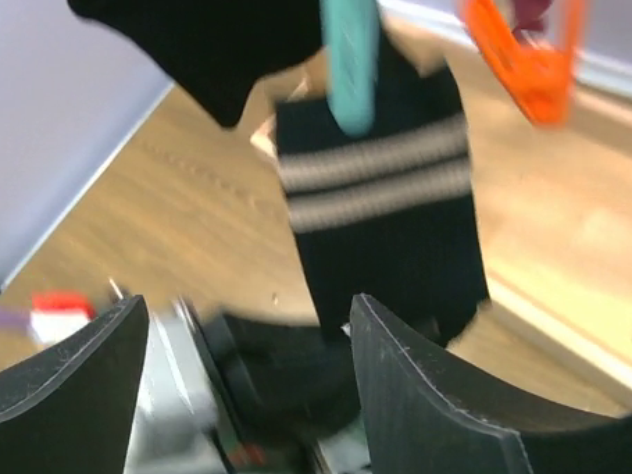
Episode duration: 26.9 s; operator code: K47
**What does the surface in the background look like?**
Light brown, wood-like surface

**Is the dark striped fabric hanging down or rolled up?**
Hanging down

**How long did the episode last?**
The episode lasted 26.9 s.

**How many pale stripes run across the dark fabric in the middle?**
There are two pale stripes.

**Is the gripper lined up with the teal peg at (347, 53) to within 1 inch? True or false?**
False.

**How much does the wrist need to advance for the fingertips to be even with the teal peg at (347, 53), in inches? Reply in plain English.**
3.6 inches or so.

